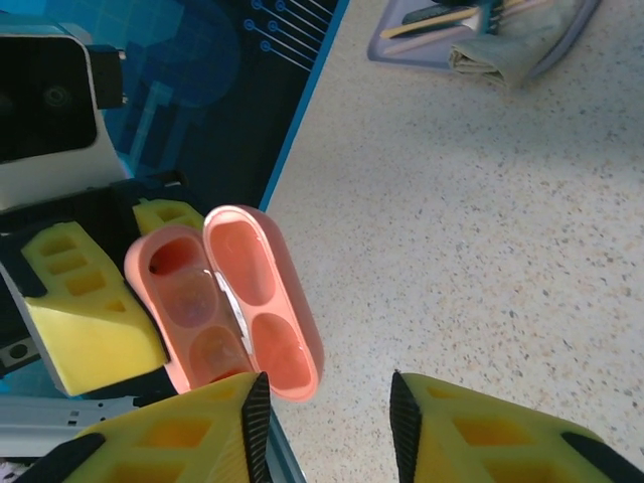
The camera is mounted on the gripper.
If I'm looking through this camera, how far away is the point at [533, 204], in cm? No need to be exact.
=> Maybe 27 centimeters.
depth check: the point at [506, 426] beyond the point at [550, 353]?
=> no
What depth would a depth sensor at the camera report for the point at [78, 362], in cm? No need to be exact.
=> It's 11 centimeters away.
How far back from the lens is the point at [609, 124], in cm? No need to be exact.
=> Roughly 25 centimeters from the viewpoint.
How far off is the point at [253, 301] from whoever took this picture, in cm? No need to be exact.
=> Estimated at 11 centimeters.
